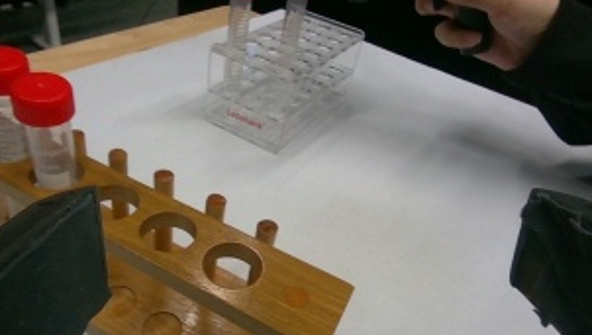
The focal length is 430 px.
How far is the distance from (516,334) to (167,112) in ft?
1.073

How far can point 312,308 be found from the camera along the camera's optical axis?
152 millimetres

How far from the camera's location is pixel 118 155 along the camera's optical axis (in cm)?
21.8

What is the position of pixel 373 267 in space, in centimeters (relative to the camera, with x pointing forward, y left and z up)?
(29.0, -5.2, -6.8)

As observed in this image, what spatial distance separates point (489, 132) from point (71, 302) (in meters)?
0.485

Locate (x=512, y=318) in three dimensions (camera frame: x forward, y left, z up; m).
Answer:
(0.277, -0.139, -0.097)

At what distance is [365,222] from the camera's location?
325mm

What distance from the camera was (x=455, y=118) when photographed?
0.495 meters

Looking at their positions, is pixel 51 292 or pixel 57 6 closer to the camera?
pixel 51 292

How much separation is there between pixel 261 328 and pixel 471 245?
0.760 ft

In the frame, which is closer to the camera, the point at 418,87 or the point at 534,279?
the point at 534,279

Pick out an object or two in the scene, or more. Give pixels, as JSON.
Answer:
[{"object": "wooden rack", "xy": [232, 265]}]

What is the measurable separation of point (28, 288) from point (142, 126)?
0.329 metres

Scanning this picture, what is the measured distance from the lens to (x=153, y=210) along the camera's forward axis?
0.175 metres

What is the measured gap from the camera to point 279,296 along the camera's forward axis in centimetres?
15.3

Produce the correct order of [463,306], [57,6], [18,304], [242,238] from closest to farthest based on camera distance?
[18,304] < [242,238] < [463,306] < [57,6]

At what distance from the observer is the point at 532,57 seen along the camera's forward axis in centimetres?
37.4

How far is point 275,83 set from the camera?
1.146ft
